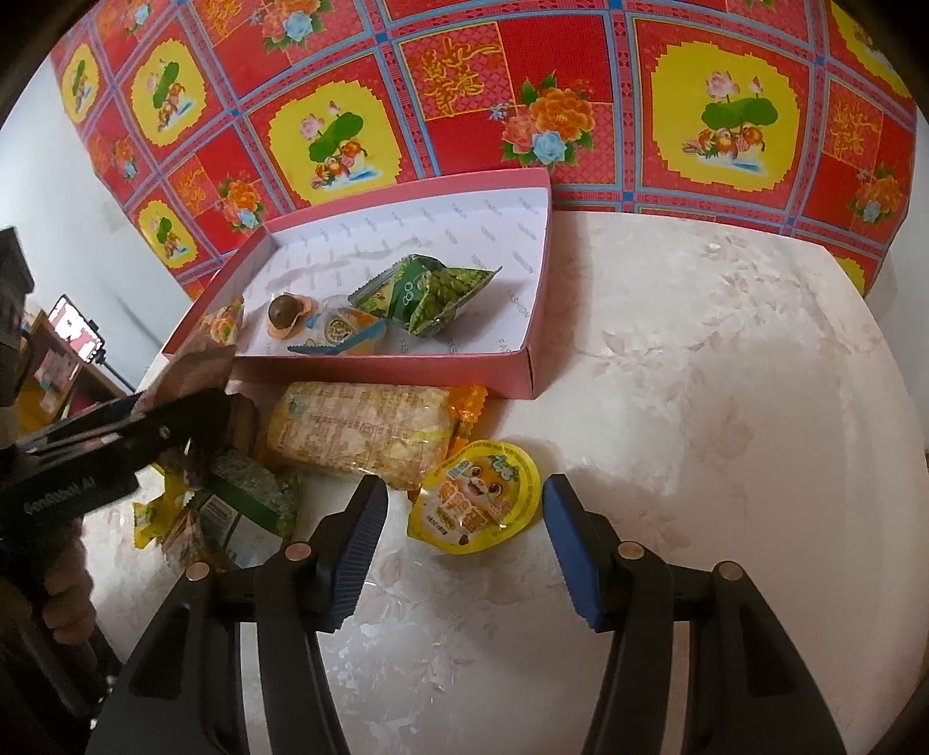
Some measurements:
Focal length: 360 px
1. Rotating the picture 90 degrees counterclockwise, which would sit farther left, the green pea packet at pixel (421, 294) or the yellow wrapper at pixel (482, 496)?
the green pea packet
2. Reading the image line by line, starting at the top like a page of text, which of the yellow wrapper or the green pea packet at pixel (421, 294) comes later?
the yellow wrapper
